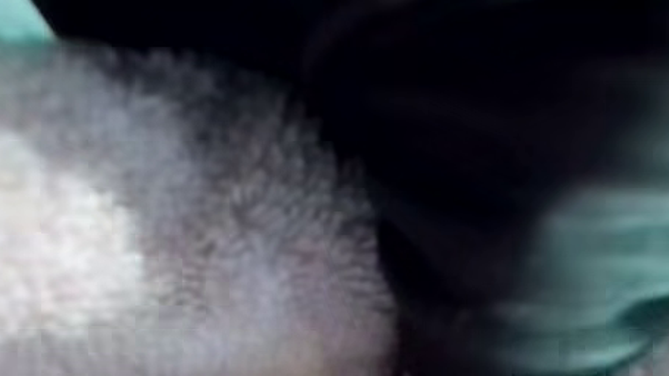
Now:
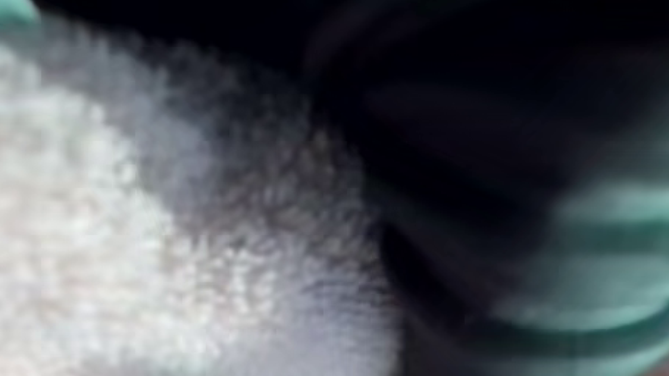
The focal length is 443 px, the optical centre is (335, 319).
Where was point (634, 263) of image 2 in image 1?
moved
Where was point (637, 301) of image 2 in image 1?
moved
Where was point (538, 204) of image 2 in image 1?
on the gripper
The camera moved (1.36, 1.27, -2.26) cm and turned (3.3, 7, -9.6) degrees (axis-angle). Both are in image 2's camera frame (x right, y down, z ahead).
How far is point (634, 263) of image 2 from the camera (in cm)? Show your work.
In image 1: it moved, so can't triangulate
Depth by eye: about 6.6 cm
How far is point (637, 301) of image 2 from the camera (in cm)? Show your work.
In image 1: it moved, so can't triangulate
Depth by eye: about 7.3 cm
